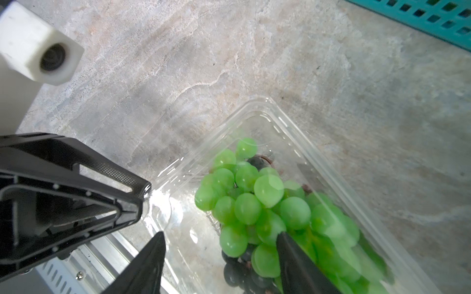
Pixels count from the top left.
the container seen at (195,263) depth (from camera) (mm) ... 185
left-right and up-down from the tool axis to the container seen at (195,263) (mm) ... left: 37, down: 104
